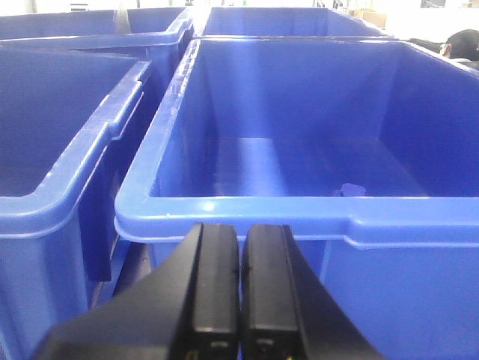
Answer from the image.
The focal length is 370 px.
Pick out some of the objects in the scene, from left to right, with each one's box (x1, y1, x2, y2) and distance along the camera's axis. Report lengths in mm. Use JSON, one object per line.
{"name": "blue plastic bin", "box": [0, 8, 193, 95], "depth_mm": 487}
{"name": "blue plastic bin", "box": [0, 49, 159, 360], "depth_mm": 520}
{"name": "blue plastic bin", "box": [115, 38, 479, 360], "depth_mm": 615}
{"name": "blue plastic bin", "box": [196, 8, 392, 38], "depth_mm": 901}
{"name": "small blue object", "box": [332, 183, 366, 196], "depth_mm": 359}

